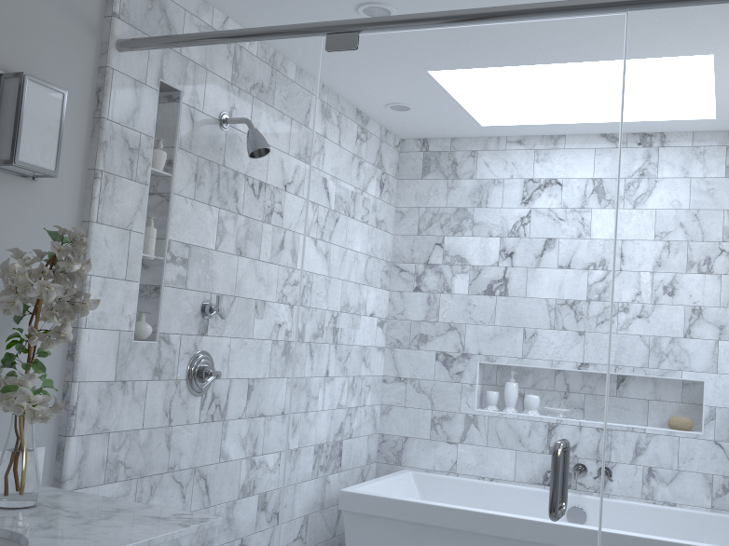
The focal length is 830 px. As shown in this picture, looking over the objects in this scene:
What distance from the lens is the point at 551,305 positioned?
6.29 meters

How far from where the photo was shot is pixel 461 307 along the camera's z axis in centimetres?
648

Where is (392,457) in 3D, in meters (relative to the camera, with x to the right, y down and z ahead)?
(0.21, 1.35, 6.07)

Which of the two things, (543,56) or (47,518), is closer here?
(47,518)

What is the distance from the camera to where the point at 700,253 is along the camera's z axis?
626 cm

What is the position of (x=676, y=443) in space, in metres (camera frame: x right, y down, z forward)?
(2.13, 1.17, 5.61)

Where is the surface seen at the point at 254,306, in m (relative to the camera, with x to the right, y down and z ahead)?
(-0.77, 0.23, 5.77)

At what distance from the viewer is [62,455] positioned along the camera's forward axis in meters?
2.48

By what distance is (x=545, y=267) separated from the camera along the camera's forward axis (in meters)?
6.47

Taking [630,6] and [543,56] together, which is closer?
[630,6]

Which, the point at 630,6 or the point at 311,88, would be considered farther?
the point at 311,88

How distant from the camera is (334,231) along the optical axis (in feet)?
21.3

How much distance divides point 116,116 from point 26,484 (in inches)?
181

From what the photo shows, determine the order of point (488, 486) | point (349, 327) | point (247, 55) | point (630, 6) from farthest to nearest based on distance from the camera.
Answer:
point (247, 55) > point (349, 327) > point (488, 486) > point (630, 6)

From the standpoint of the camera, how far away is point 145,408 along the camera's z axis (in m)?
5.15

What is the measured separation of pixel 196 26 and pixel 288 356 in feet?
10.3

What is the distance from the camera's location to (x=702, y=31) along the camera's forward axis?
19.8 feet

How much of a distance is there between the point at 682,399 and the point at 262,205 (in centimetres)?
336

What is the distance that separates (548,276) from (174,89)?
326 centimetres

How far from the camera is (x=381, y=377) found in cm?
640

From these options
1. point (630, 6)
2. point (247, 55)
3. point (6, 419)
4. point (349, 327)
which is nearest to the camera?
point (630, 6)

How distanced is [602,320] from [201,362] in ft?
9.65

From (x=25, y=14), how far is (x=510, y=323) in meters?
4.61
